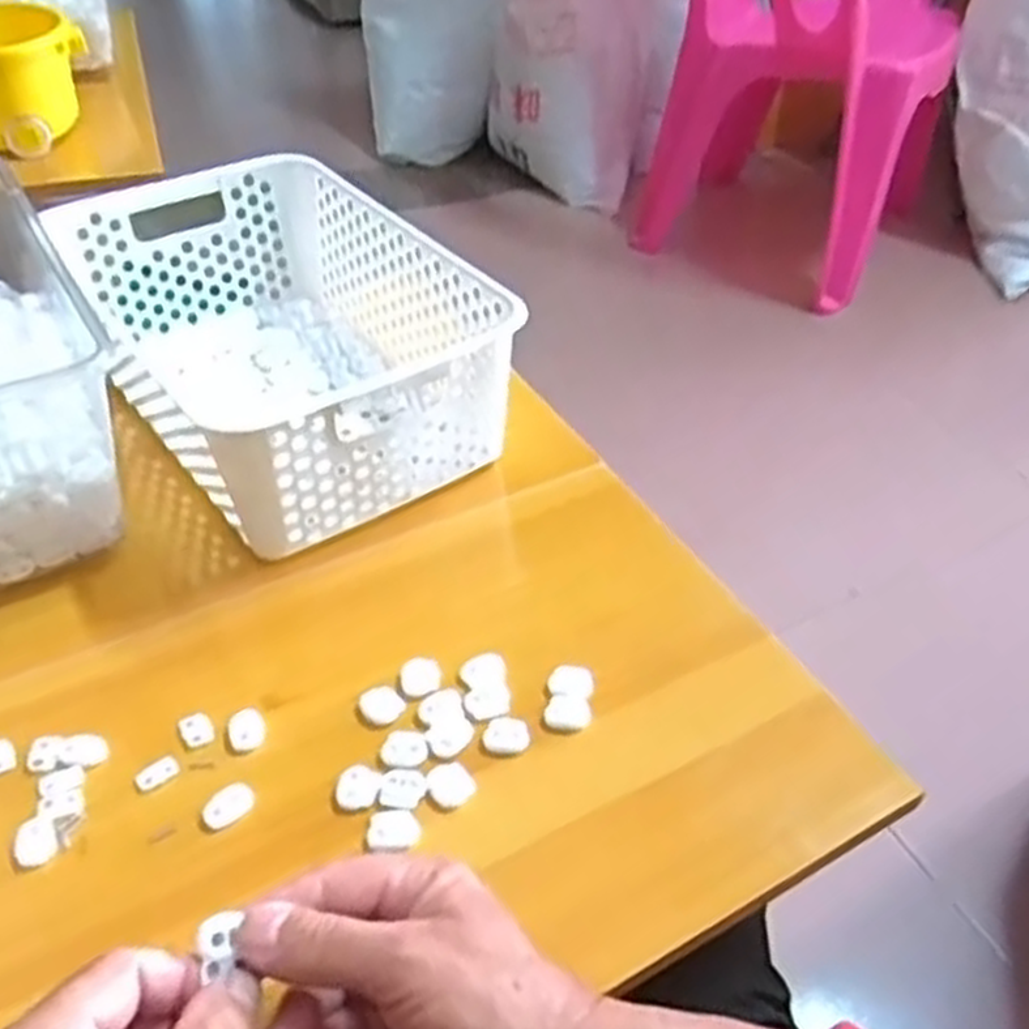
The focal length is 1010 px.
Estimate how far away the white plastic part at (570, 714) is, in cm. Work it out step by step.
Opposite edges: (542, 715), (592, 715)
True size: about 2.6 cm
Apparent size = 592 - 542 = 50 px
Distance = focal length * true size / apparent size = 1010 * 2.6 / 50 = 52.5 cm
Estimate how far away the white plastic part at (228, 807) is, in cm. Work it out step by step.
Opposite edges: (202, 823), (252, 788)
True size: about 2.9 cm
Apparent size = sqrt((252 - 202)^2 + (823 - 788)^2) = 61 px
Distance = focal length * true size / apparent size = 1010 * 2.9 / 61 = 48.0 cm
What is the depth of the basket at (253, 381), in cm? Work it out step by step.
Opposite edges: (236, 161), (394, 511)
True size: about 25.7 cm
Apparent size = sqrt((394 - 236)^2 + (511 - 161)^2) = 384 px
Distance = focal length * true size / apparent size = 1010 * 25.7 / 384 = 67.6 cm
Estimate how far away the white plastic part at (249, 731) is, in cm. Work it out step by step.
Opposite edges: (246, 708), (246, 753)
True size: about 2.3 cm
Apparent size = 753 - 708 = 45 px
Distance = focal length * true size / apparent size = 1010 * 2.3 / 45 = 51.6 cm
